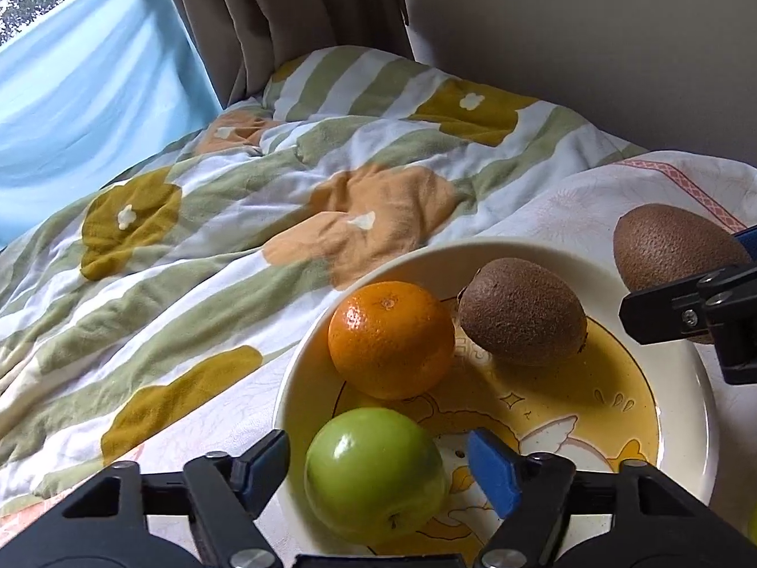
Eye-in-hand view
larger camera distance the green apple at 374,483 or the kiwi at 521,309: the kiwi
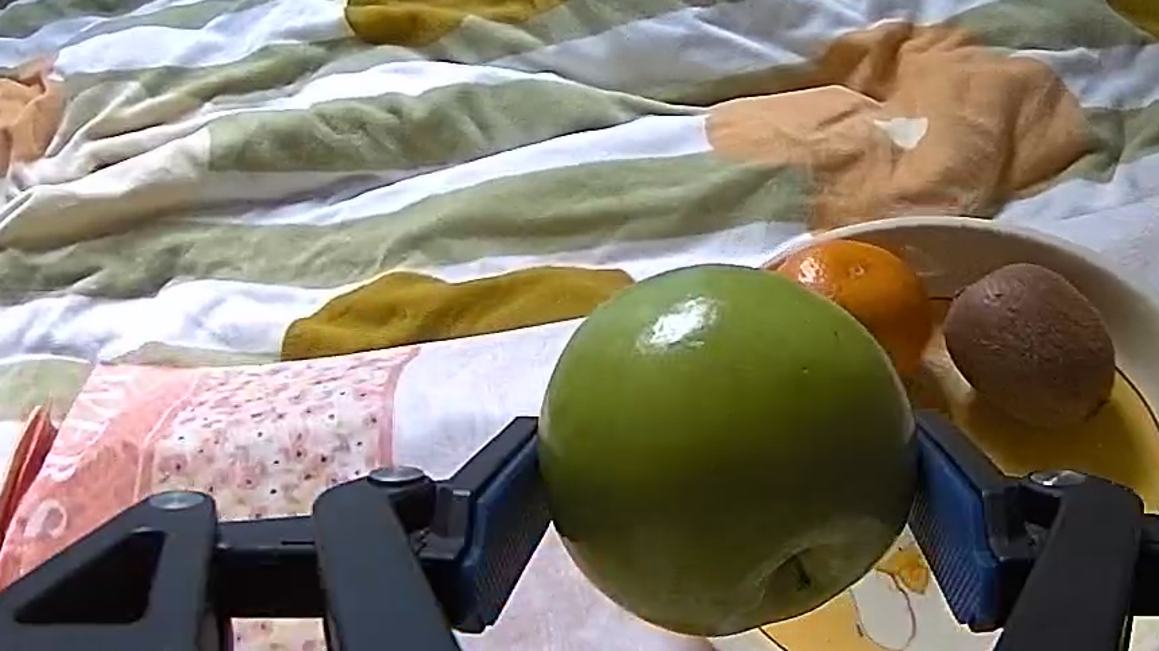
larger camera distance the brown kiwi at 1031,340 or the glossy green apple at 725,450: the brown kiwi
